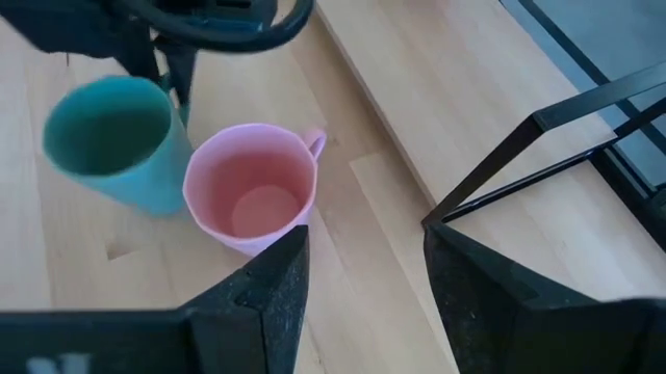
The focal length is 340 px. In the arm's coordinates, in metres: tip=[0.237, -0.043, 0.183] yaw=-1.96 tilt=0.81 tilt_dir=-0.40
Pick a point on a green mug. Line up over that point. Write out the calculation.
Green mug: pixel (117, 143)
Spot straight below the gripper: (344, 313)
Error right in the image ~ -0.185 m
Error up in the image ~ 0.120 m
Image right, in the arm's axes = (cos(yaw), sin(yaw)) = (cos(-1.96), sin(-1.96)) = (-0.379, -0.925)
Image up, in the arm's axes = (-sin(yaw), cos(yaw)) = (0.925, -0.379)
Move = error right * image right + error up * image up = -0.185 * (-0.379, -0.925) + 0.120 * (0.925, -0.379) = (0.181, 0.126) m
Goal = tip + move = (0.237, -0.043) + (0.181, 0.126) = (0.418, 0.083) m
Distance to move = sqrt(0.181**2 + 0.126**2) = 0.221 m
Lined up before moving (within 0.02 m)? 0.221 >= 0.02, so no
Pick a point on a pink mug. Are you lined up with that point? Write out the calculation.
Pink mug: pixel (251, 176)
Spot straight below the gripper: (344, 313)
Error right in the image ~ -0.083 m
Error up in the image ~ 0.111 m
Image right, in the arm's axes = (cos(yaw), sin(yaw)) = (cos(-1.96), sin(-1.96)) = (-0.379, -0.925)
Image up, in the arm's axes = (-sin(yaw), cos(yaw)) = (0.925, -0.379)
Move = error right * image right + error up * image up = -0.083 * (-0.379, -0.925) + 0.111 * (0.925, -0.379) = (0.134, 0.035) m
Goal = tip + move = (0.237, -0.043) + (0.134, 0.035) = (0.371, -0.008) m
Distance to move = sqrt(0.134**2 + 0.035**2) = 0.138 m
Lined up (within 0.02 m)? 0.138 >= 0.02, so no
